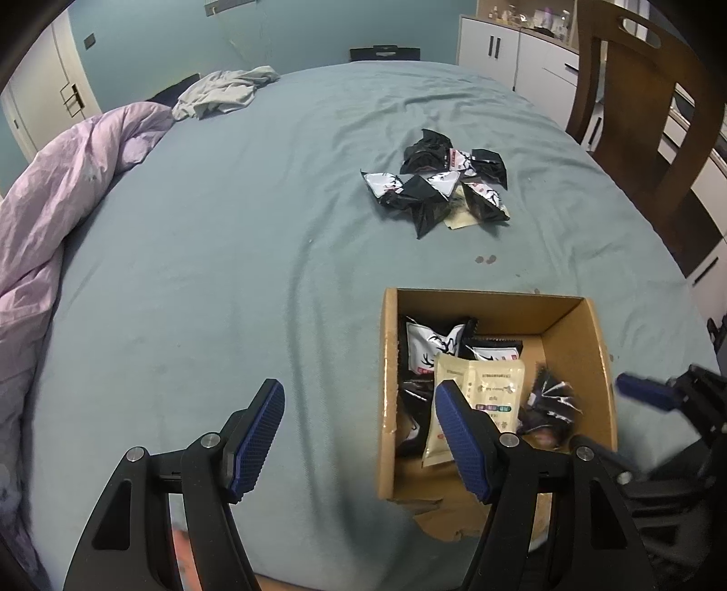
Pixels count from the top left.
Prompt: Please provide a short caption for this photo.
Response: Robot grippers sorting packets on a bed

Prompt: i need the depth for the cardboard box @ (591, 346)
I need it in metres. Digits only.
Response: 0.165

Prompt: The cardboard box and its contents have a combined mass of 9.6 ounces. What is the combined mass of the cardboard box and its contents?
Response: The combined mass of the cardboard box and its contents is 9.6 ounces.

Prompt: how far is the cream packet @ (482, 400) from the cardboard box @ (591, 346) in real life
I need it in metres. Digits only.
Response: 0.105

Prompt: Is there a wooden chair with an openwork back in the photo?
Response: Yes, there is.

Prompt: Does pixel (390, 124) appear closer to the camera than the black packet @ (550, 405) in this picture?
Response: No

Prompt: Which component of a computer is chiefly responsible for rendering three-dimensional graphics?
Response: The graphics processing unit (GPU)

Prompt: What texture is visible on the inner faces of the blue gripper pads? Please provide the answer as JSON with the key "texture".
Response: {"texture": "ridged"}

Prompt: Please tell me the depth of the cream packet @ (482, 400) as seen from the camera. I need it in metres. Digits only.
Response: 0.172

